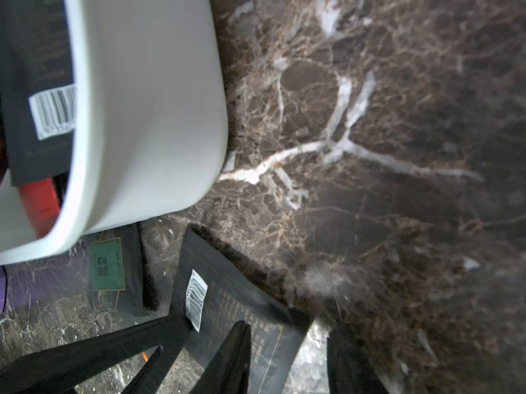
[request] Please say distance from gripper finger tip until the barcode-labelled sachet at <38, 85>. Give it in mm.
[reply] 137
[request] Determine the axial distance between the fingertips and the black sachet at <233, 296>. Give it in mm.
[reply] 21
[request] How far does the black sachet at <233, 296> sit to either side of the jaws? Give it in mm.
[reply] 28 left
[request] How far forward until the jaws are level with the green-panel sachet at <107, 267>? Give it in mm.
[reply] 70
[request] Is the gripper currently to the right of the green-panel sachet at <107, 267>, so that it must move left? Write 1 for yes and 0 for no.
[reply] 1
